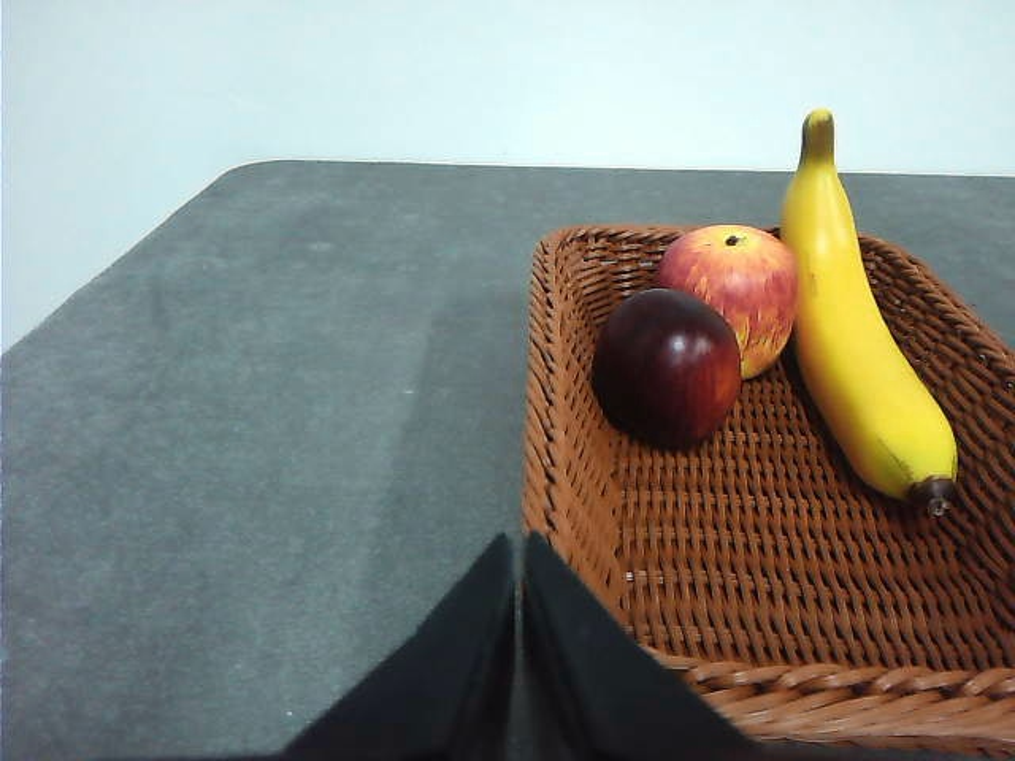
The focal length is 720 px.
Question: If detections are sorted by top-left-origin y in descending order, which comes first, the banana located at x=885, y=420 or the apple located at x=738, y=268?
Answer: the banana

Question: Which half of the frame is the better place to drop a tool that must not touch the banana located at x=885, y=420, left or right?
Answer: left

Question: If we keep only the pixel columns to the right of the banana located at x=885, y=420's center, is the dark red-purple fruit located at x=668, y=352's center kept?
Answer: no

